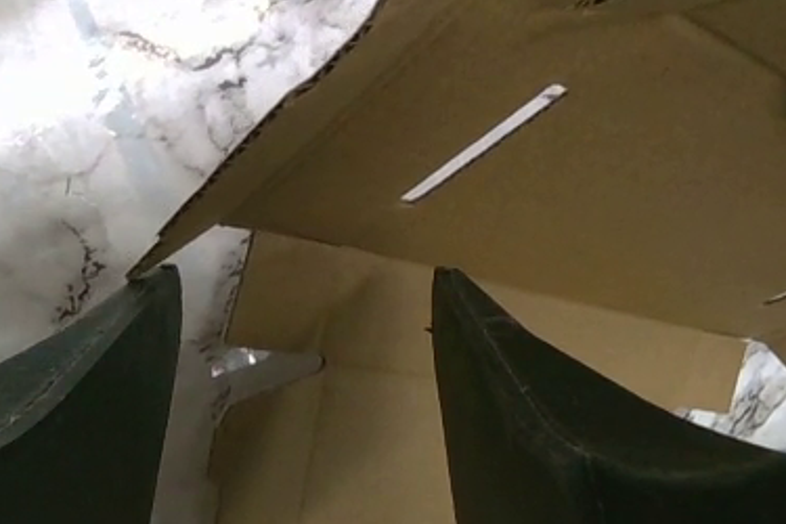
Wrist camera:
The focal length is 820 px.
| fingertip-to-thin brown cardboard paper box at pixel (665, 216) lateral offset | right 7 centimeters |
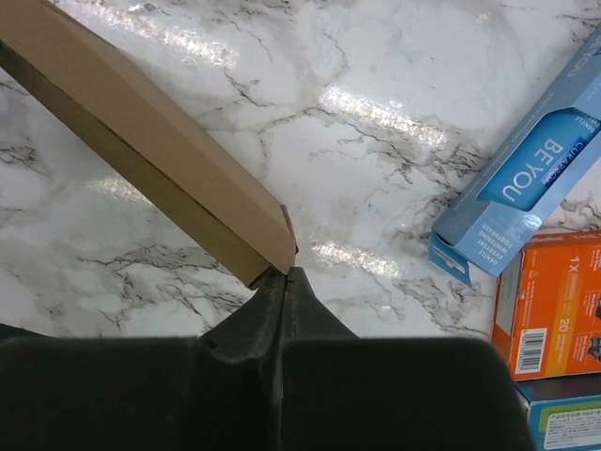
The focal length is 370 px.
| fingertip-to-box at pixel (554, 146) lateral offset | right 15 centimeters |
